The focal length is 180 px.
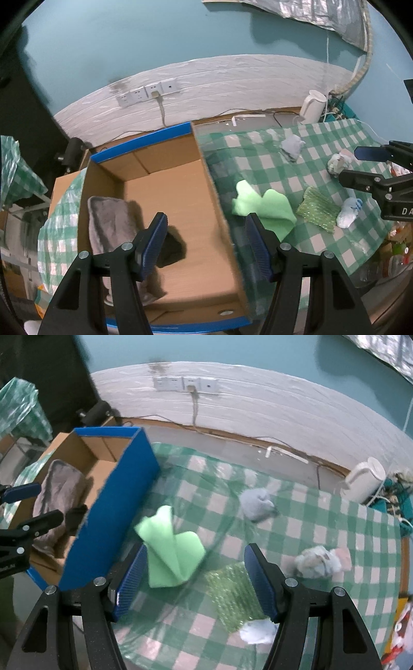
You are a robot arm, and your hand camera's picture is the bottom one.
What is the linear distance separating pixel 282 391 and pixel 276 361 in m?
0.137

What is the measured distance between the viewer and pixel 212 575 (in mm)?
262

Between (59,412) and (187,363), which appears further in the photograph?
(59,412)

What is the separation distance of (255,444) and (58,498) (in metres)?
0.871

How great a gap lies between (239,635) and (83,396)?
133.4 centimetres

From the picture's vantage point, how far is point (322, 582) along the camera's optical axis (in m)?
0.252

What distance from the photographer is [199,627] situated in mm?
225

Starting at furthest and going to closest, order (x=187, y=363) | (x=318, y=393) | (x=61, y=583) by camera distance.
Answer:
1. (x=187, y=363)
2. (x=318, y=393)
3. (x=61, y=583)

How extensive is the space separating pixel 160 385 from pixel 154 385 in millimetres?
34

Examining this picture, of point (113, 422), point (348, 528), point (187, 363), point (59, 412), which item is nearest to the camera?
point (348, 528)

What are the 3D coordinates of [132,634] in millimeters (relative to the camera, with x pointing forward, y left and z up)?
(205, 110, -206)

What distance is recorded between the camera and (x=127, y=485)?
27.2 cm

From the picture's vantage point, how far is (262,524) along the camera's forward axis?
1.004ft

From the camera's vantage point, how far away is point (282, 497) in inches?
12.53

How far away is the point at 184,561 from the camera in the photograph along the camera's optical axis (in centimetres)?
26.8

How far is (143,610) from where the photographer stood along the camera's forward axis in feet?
0.749

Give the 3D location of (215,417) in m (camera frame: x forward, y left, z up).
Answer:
(0.837, -0.049, 0.431)

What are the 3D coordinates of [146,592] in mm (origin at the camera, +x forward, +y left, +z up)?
(242, 90, -140)

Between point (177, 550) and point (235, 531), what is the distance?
10.1 cm

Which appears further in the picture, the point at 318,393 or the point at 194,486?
the point at 318,393

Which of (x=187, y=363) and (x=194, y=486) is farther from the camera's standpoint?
(x=187, y=363)

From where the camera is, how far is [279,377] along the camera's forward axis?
1.770 ft

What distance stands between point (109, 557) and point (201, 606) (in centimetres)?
16.9
